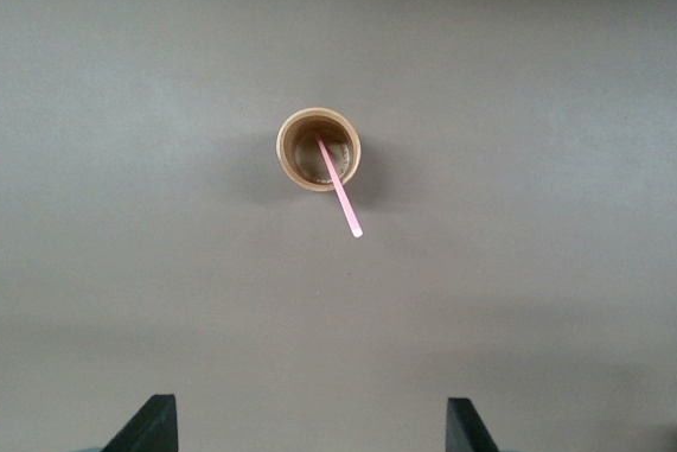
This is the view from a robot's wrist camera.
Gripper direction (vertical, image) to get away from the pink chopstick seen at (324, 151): down.
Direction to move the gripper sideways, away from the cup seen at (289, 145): right.
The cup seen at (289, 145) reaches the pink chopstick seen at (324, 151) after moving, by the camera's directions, 36mm to the right, 4mm down and 14mm forward.
